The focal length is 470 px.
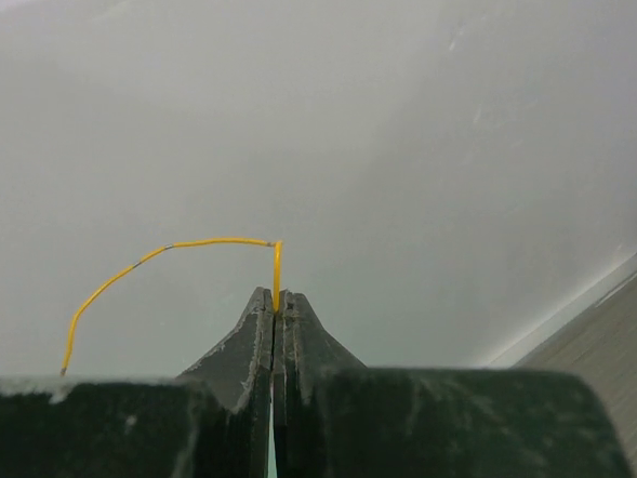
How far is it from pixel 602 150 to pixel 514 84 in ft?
0.724

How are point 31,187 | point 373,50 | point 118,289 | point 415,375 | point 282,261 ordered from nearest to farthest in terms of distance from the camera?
1. point 415,375
2. point 31,187
3. point 118,289
4. point 373,50
5. point 282,261

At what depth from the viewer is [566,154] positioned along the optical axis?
0.576 m

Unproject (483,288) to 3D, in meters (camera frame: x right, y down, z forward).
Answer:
(0.209, 0.063, 0.605)

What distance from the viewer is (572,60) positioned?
51.2cm

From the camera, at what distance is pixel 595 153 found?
609 mm

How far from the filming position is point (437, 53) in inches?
16.18

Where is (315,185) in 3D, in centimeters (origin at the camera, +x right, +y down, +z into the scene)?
(-0.3, -4.5, 39.8)

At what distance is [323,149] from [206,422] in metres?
0.364

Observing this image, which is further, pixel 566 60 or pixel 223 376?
pixel 566 60

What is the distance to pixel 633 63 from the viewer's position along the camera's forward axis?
571 millimetres

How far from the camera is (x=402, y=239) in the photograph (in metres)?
0.485

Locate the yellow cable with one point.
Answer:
(212, 241)

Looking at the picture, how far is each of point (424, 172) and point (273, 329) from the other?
1.251ft

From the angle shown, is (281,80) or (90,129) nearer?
(90,129)

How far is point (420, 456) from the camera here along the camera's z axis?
31mm

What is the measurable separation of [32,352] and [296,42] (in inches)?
11.56

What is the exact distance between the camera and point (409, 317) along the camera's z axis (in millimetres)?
545
